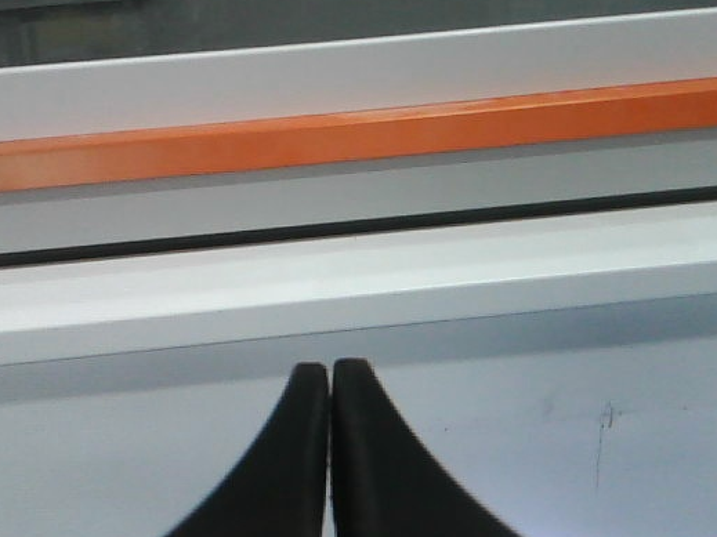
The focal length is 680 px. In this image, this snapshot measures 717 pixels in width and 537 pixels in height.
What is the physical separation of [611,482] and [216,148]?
30.4 cm

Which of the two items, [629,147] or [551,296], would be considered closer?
[551,296]

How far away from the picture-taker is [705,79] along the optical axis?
0.380 m

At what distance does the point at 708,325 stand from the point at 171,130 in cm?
31.0

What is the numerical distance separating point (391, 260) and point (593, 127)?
0.414 ft

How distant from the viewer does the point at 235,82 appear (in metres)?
0.349

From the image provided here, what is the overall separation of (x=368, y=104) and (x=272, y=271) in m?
0.103

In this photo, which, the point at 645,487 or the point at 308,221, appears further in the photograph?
the point at 645,487

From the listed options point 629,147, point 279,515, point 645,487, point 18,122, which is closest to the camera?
point 279,515

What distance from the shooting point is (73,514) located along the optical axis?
39.6 cm

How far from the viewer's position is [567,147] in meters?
0.382

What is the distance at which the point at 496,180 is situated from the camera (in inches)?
15.30

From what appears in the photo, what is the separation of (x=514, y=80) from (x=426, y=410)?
0.188 meters

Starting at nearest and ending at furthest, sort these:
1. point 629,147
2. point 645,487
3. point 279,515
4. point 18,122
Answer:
point 279,515 < point 18,122 < point 629,147 < point 645,487

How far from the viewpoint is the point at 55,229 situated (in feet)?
1.220

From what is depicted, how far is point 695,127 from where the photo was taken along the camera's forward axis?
0.370 metres

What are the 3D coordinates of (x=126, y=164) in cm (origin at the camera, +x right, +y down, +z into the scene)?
(-11.8, -5.3, 34.2)

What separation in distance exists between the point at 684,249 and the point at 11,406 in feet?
1.194

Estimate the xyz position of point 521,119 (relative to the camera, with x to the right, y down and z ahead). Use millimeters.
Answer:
(84, -78, 356)

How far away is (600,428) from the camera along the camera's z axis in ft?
1.342

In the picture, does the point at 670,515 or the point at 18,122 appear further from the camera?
the point at 670,515

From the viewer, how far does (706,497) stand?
0.438m

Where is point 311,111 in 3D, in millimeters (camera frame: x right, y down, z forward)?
(-25, -85, 361)
